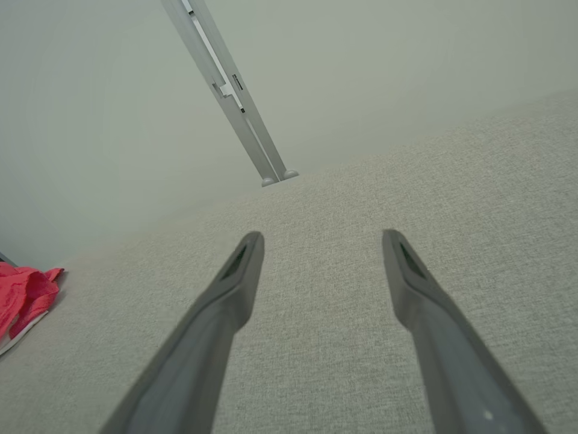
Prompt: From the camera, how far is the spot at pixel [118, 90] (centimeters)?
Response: 72.9 cm

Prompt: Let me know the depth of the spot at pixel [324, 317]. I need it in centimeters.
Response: 22.4 cm

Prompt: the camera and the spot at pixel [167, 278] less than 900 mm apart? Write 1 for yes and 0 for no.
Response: 1

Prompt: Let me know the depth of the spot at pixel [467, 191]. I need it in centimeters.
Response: 26.4 cm

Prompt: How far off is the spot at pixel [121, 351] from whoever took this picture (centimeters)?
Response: 29.7 cm

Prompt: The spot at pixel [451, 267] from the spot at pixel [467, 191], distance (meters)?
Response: 0.092 m

